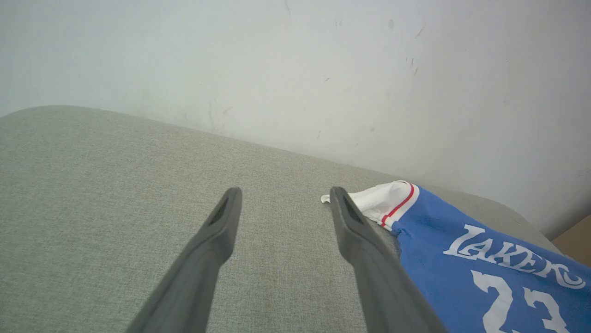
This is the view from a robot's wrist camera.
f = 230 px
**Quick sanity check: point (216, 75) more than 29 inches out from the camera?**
No.

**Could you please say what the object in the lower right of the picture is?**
A blue Lakers jersey

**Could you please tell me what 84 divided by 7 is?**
It is 12.

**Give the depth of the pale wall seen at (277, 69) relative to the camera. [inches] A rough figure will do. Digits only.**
19

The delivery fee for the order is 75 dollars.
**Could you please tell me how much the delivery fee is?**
The delivery fee is 75 dollars.

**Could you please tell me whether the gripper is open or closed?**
It is open.

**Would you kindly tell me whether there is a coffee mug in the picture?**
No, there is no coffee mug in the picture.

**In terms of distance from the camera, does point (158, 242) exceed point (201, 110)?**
No.

